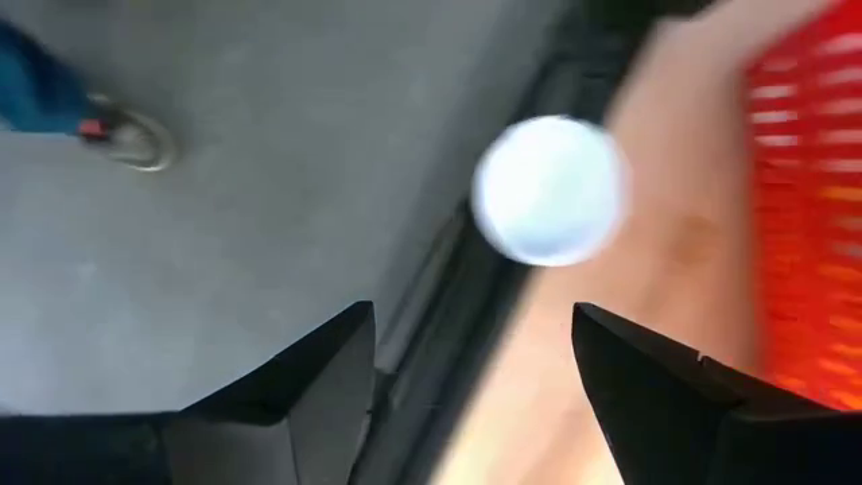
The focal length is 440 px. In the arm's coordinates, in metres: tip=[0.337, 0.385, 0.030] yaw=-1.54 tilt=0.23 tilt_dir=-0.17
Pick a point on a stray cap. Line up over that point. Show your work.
Stray cap: at (552, 189)
Spot straight below the gripper: (466, 287)
Offset right in the image ≈ 0.025 m
Offset up in the image ≈ 0.031 m
Image right, in the arm's axes = (cos(yaw), sin(yaw)) = (cos(-1.54), sin(-1.54)) = (0.031, -1.000)
Image up, in the arm's axes = (-sin(yaw), cos(yaw)) = (1.000, 0.031)
Move = offset right × image right + offset up × image up = 0.025 × (0.031, -1.000) + 0.031 × (1.000, 0.031) = (0.032, -0.024) m
Target = tip + move = (0.337, 0.385) + (0.032, -0.024) = (0.369, 0.361) m
Length of the move = √(0.032² + (-0.024)²) = 0.040 m
Lined up already (within 0.02 m)? 0.040 ≥ 0.02, so no
